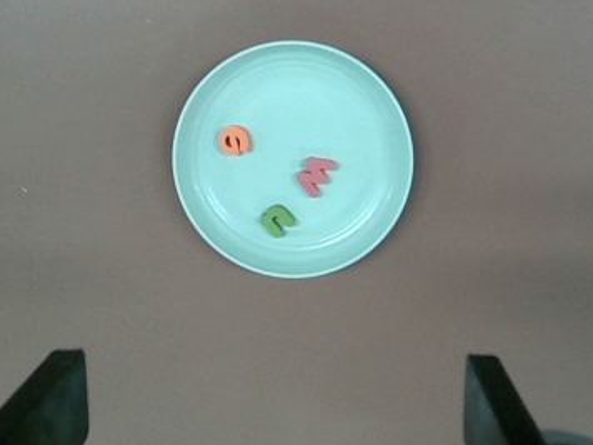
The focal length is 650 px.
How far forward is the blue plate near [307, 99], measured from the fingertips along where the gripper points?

About 38.6cm along the axis.

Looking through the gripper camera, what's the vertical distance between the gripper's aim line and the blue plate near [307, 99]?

Moving 4.5cm up aligns it.

